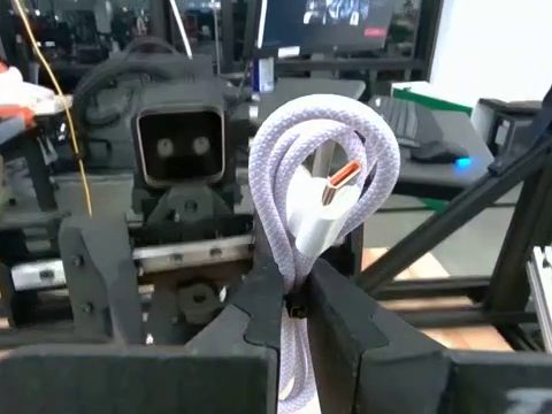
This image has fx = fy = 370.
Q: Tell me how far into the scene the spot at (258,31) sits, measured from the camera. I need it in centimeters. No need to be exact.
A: approx. 67 cm
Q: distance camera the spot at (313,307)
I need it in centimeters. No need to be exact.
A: approx. 9 cm
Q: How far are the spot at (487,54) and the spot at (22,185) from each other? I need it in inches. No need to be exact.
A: approx. 144 in
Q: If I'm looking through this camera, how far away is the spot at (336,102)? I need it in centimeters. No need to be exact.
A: approx. 8 cm
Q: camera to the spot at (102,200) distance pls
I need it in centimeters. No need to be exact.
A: approx. 252 cm
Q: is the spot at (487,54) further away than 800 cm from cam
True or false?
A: false
